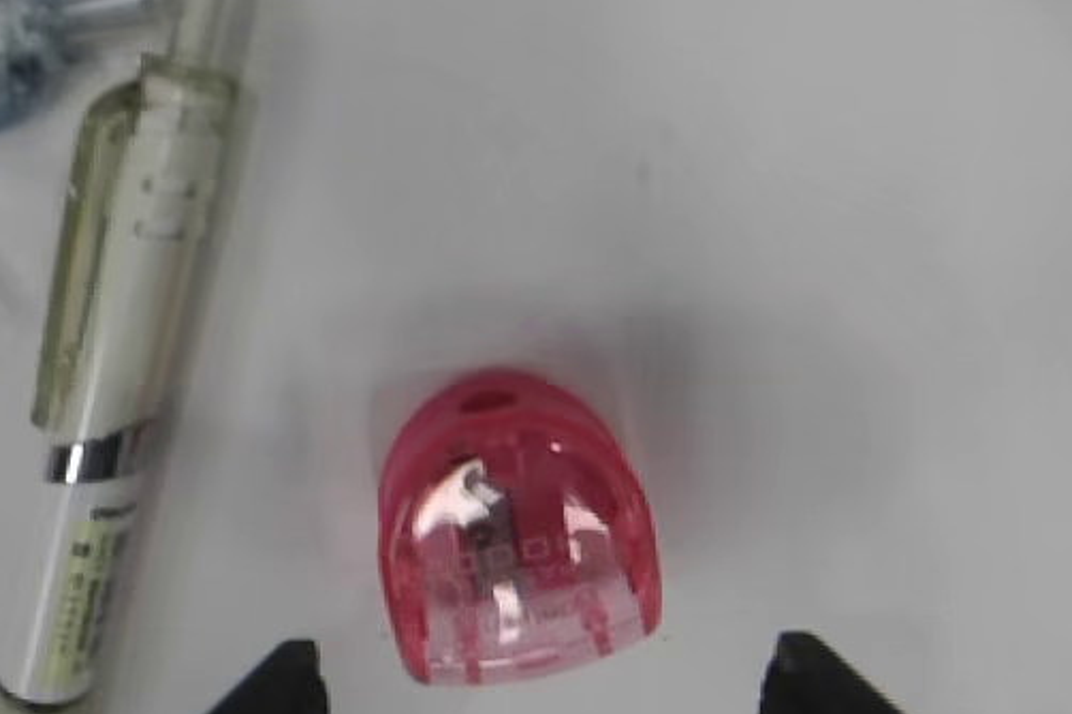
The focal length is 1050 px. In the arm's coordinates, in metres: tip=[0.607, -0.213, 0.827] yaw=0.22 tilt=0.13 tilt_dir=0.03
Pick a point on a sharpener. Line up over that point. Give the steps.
Sharpener: pixel (522, 531)
Going straight down, the gripper lands at: (519, 576)
Offset right in the picture ≈ 0.001 m
Offset up in the picture ≈ 0.007 m
Picture right, in the arm's axes = (cos(yaw), sin(yaw)) = (cos(0.22), sin(0.22)) = (0.976, 0.218)
Picture up, in the arm's axes = (-sin(yaw), cos(yaw)) = (-0.218, 0.976)
Move = offset right * picture right + offset up * picture up = 0.001 * (0.976, 0.218) + 0.007 * (-0.218, 0.976) = (-0.001, 0.007) m
Goal = tip + move = (0.607, -0.213) + (-0.001, 0.007) = (0.606, -0.206) m
Distance to move = sqrt((-0.001)^2 + 0.007^2) = 0.007 m
Lined up before moving (within 0.02 m)? 0.007 < 0.02, so yes
